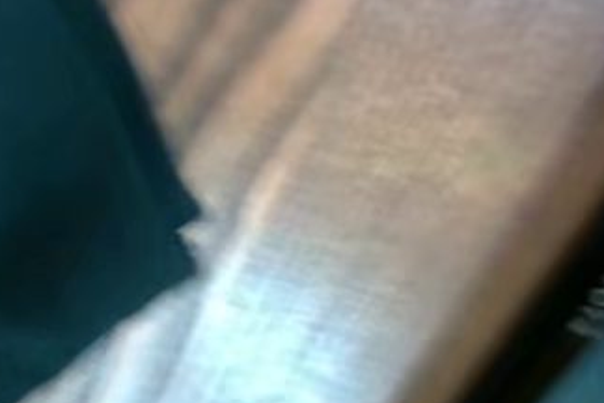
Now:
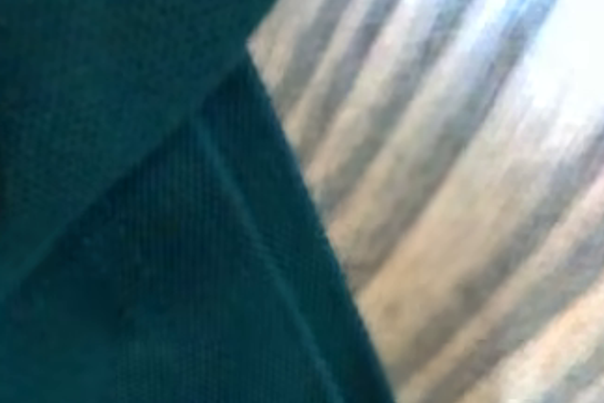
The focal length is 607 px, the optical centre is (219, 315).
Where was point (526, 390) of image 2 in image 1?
[267, 102]
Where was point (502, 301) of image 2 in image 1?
[232, 21]
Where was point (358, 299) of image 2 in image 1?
[118, 21]
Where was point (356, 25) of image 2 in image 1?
out of view
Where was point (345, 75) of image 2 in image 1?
out of view
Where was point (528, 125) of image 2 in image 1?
out of view
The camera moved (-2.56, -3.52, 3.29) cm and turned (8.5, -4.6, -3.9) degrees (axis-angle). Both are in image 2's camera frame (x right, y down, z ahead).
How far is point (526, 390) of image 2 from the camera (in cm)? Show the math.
Match in image 1: (267, 102)
Lens distortion: small
With the camera's turn undone = (267, 102) rotated by (-8.5, 4.6, 3.9) degrees = (325, 202)
Disparity in x = 325 − 526 = -201 px
Pixels from centre = 325 − 219 = 106 px
Depth = (focal length × move right − pixels from centre × move ahead) / disparity = (607 × (-2.56) − 106 × 3.29) / (-201) = (-1553.92 − 348.74) / (-201) = -1902.66 / (-201) = 9.5 cm
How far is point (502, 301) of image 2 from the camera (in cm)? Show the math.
Match in image 1: (232, 21)
Lens distortion: small
With the camera's turn undone = (232, 21) rotated by (-8.5, 4.6, 3.9) degrees = (295, 127)
Disparity in x = 295 − 502 = -207 px
Pixels from centre = 295 − 219 = 76 px
Depth = (focal length × move right − pixels from centre × move ahead) / disparity = (607 × (-2.56) − 76 × 3.29) / (-207) = (-1553.92 − 250.04) / (-207) = -1803.96 / (-207) = 8.7 cm
